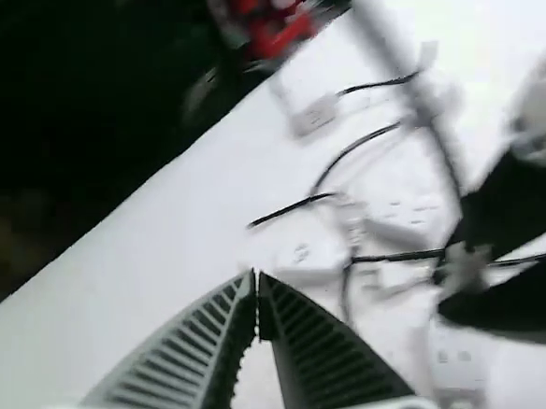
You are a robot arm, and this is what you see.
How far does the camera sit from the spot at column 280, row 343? roughly 9.9 cm
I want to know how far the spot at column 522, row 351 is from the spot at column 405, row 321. roughly 6.3 cm
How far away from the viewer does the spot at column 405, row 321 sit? roughly 26.7 cm
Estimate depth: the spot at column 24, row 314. roughly 42.9 cm
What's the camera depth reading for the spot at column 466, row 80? roughly 35.7 cm
